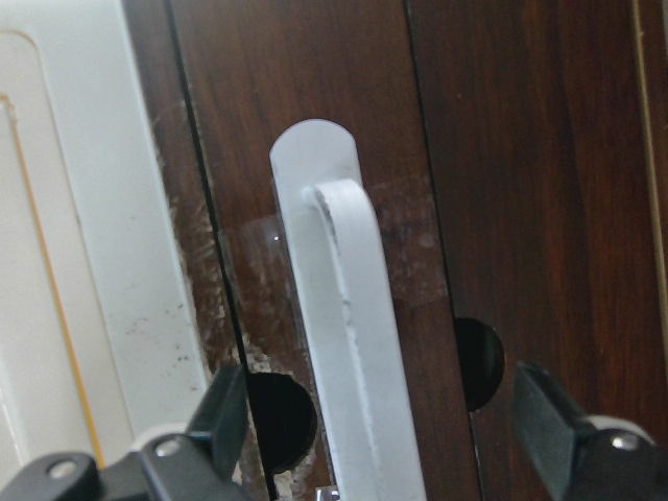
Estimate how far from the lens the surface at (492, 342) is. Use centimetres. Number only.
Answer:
19.4
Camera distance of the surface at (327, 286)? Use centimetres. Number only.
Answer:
16.6
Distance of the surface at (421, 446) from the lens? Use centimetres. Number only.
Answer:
18.9
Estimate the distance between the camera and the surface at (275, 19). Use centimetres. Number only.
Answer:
16.4
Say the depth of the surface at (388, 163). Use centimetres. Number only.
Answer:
17.7
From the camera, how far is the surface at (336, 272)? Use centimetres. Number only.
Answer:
14.1
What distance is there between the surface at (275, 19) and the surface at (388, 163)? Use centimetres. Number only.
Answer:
6.2
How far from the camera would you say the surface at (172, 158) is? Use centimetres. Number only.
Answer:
15.9
